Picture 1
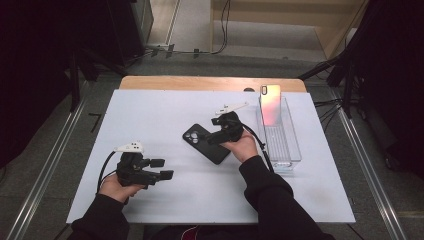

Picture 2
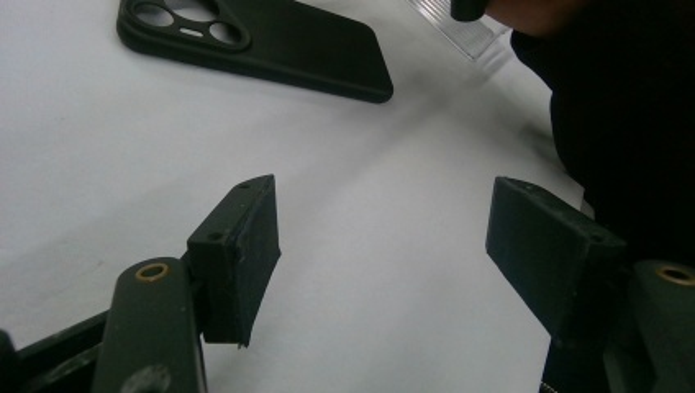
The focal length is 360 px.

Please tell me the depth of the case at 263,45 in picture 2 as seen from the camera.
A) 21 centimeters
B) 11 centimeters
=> A) 21 centimeters
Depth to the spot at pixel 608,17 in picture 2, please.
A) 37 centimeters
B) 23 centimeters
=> B) 23 centimeters
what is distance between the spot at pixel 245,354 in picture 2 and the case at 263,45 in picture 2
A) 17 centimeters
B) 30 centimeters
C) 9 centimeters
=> A) 17 centimeters
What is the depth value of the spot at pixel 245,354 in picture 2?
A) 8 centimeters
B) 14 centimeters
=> B) 14 centimeters
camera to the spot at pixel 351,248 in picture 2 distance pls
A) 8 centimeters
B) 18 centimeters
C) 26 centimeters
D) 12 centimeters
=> B) 18 centimeters
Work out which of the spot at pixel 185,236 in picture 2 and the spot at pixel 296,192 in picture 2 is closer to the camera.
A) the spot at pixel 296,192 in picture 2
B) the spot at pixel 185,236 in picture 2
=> B) the spot at pixel 185,236 in picture 2
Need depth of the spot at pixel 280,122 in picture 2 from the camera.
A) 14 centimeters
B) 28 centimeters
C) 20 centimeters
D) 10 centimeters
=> C) 20 centimeters
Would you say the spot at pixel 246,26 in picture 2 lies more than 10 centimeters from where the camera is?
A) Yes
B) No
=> A) Yes
